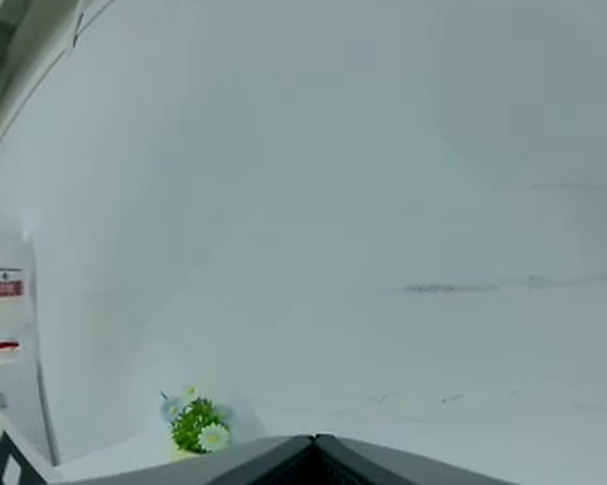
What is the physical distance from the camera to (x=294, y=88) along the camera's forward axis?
0.470 meters

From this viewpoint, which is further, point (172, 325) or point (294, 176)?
point (172, 325)

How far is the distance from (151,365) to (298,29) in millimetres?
679

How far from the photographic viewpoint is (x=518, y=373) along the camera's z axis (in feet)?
0.915

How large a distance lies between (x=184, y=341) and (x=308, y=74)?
493mm

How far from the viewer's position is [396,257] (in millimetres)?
365

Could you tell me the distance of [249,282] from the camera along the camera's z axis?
0.461 meters

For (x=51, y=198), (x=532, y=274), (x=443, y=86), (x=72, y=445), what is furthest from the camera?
(x=51, y=198)

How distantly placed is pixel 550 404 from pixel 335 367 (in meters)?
0.269

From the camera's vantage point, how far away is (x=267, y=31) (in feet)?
1.702

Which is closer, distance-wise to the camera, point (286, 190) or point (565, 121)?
point (565, 121)

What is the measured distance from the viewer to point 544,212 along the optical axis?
0.292 meters

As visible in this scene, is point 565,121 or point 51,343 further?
point 51,343

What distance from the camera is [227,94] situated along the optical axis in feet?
1.770

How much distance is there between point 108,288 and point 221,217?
37.7 cm

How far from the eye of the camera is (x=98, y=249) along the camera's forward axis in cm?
68.8

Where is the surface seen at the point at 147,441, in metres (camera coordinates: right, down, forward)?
(-0.323, 0.392, 0.507)

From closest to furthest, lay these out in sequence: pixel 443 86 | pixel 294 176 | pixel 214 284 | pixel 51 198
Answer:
pixel 443 86 → pixel 294 176 → pixel 214 284 → pixel 51 198

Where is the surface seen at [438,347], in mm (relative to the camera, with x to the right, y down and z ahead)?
(159, 121, 326)

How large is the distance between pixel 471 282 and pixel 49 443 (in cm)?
141.9

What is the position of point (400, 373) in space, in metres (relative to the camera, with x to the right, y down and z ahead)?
(0.119, 0.159, 0.342)

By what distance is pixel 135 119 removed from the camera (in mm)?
681

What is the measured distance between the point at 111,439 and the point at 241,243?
0.643 metres
